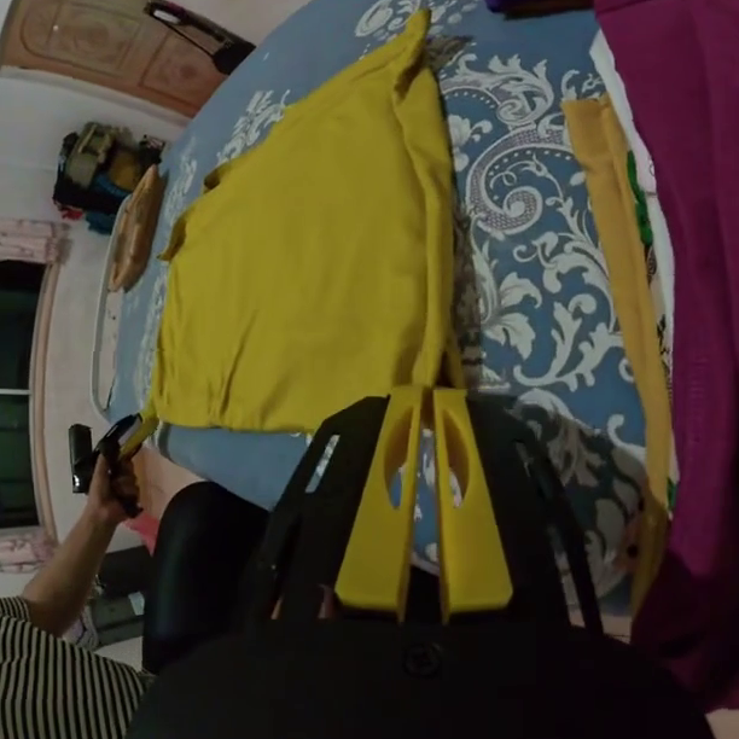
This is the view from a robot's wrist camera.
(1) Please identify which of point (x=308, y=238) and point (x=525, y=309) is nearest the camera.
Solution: It looks like point (x=525, y=309) is nearer.
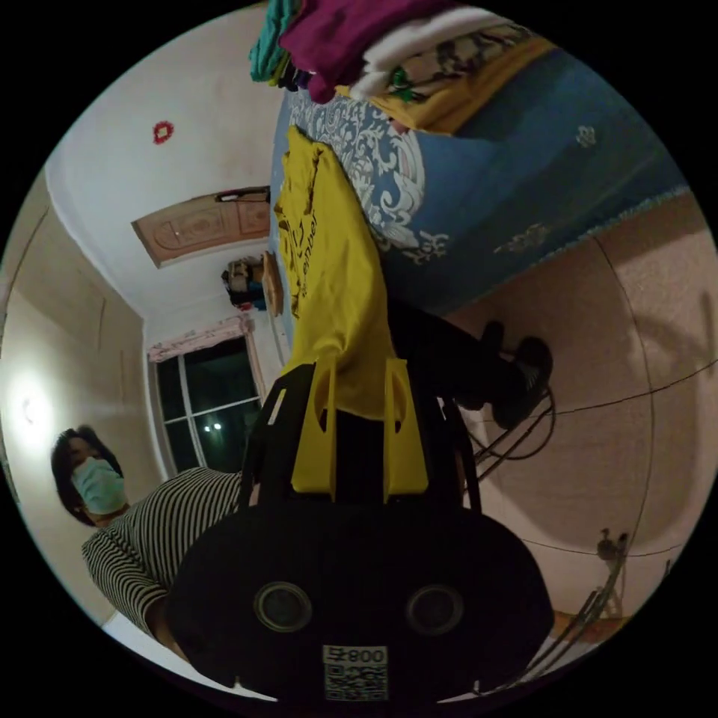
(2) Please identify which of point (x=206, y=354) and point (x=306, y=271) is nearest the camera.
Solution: It looks like point (x=306, y=271) is nearer.
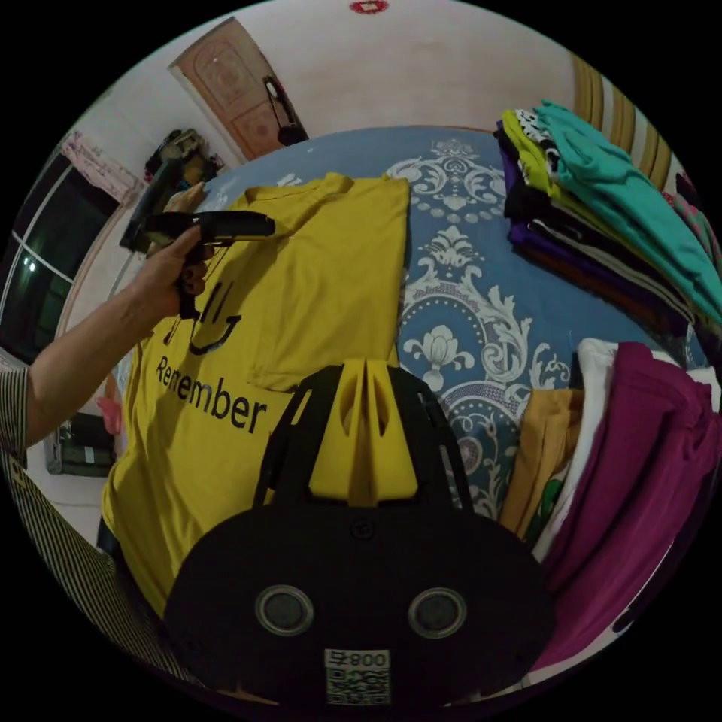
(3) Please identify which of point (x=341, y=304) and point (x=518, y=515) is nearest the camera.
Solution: It looks like point (x=518, y=515) is nearer.
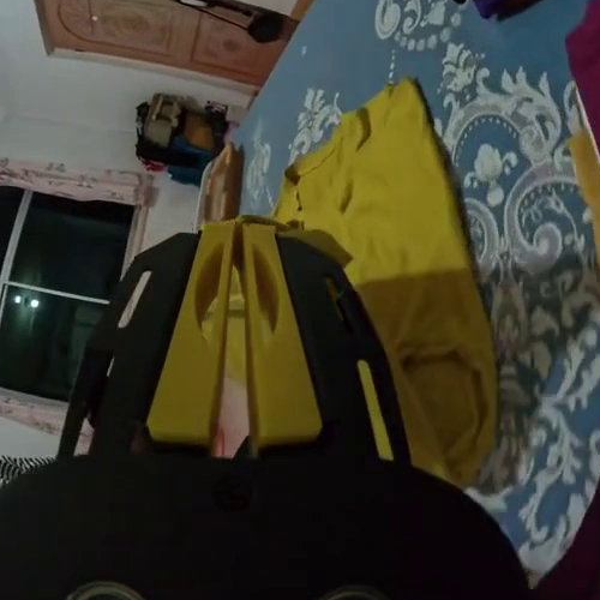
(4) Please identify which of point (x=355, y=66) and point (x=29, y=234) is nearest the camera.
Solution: It looks like point (x=355, y=66) is nearer.
